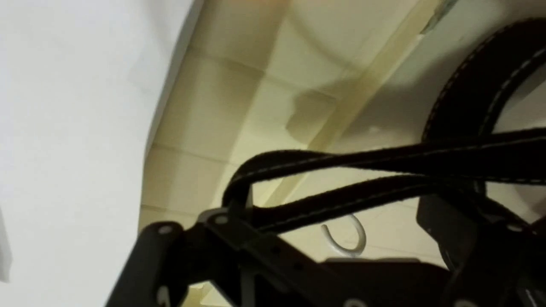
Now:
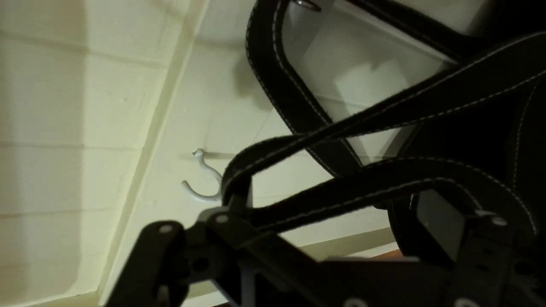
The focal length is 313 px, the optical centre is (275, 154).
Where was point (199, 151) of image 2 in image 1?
hidden
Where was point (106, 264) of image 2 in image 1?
hidden
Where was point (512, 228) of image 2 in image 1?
on the gripper
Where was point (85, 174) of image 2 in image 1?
hidden
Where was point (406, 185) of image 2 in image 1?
moved
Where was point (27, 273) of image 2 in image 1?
hidden
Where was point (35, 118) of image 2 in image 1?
[204, 131]
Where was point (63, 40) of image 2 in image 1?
[252, 63]
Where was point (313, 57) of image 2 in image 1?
[516, 112]
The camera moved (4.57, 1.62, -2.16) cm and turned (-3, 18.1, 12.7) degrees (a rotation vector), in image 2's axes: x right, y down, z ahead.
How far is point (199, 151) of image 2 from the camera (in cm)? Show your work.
In image 1: hidden, so can't triangulate
Estimated depth ~ 27.5 cm
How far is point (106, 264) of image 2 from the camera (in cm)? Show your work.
In image 1: hidden, so can't triangulate
Estimated depth ~ 37.3 cm
